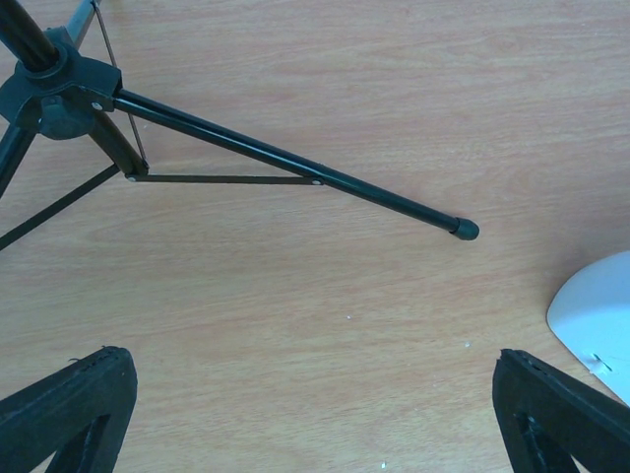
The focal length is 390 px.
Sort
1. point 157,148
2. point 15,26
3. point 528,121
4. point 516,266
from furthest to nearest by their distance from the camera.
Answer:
1. point 528,121
2. point 157,148
3. point 516,266
4. point 15,26

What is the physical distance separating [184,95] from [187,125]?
18.1cm

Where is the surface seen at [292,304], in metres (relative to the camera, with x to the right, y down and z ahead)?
(-0.016, 0.059, 0.325)

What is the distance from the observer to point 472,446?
0.289 meters

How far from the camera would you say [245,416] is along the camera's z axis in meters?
0.291

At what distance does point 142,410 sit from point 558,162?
1.449 feet

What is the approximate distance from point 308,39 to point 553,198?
0.310m

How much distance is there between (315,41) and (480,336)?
35.4 cm

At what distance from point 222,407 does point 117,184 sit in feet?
0.732

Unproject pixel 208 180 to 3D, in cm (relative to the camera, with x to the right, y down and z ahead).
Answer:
(-9.6, -4.9, 35.7)

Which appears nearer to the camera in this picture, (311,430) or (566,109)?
(311,430)

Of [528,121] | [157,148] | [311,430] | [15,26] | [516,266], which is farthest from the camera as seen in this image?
[528,121]

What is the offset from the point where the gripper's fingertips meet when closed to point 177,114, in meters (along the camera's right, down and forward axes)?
(-0.087, -0.110, 0.150)

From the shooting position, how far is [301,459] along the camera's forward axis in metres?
0.282

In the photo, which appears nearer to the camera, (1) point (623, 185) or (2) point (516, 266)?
(2) point (516, 266)

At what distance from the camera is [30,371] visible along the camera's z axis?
298 millimetres

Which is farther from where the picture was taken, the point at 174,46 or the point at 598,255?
the point at 174,46

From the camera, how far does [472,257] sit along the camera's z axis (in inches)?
13.59

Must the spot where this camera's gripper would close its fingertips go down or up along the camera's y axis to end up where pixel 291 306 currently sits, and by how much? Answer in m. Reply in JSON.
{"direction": "down", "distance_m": 0.028}

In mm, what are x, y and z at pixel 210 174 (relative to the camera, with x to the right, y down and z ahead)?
(-97, -56, 368)

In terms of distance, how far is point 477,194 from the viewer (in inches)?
14.56

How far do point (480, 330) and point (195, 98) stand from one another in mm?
355

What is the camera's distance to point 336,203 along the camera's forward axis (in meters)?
0.361

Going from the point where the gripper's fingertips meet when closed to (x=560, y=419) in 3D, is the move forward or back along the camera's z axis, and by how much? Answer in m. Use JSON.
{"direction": "back", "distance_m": 0.027}

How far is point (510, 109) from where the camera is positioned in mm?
409

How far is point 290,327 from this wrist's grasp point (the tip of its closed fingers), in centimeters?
22.7

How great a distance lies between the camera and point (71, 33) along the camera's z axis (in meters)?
0.273
